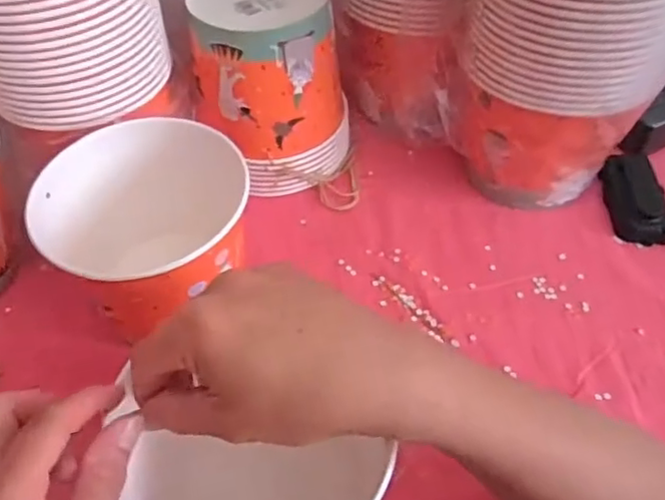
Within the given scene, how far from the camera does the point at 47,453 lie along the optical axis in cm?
27.5

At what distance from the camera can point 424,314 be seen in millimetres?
537

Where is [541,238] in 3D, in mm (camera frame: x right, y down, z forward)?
(205, -11, 599)

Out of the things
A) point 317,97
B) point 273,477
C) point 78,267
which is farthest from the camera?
point 317,97

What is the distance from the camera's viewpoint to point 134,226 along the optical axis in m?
0.525

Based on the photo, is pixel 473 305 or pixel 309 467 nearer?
pixel 309 467

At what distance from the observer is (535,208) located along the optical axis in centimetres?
61.5

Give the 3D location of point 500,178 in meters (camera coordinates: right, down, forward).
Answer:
(0.165, -0.070, 0.598)

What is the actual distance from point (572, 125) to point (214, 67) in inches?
12.28

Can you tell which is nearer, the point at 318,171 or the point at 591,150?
the point at 591,150

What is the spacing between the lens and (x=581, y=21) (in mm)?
437

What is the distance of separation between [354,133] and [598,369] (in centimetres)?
34.0

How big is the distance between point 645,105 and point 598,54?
0.101 metres

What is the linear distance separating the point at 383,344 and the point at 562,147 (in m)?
0.339

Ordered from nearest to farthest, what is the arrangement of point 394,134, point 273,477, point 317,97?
point 273,477
point 317,97
point 394,134

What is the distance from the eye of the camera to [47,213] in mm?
471

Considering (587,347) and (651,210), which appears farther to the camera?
(651,210)

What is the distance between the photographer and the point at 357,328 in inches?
10.82

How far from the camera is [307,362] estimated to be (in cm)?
27.1

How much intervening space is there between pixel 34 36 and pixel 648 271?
1.876 feet

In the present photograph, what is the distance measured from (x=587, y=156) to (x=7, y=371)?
0.550 metres

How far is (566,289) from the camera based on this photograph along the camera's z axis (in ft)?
1.817

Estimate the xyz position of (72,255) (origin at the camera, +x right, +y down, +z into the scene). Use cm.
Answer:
(-21.5, 0.4, 49.4)
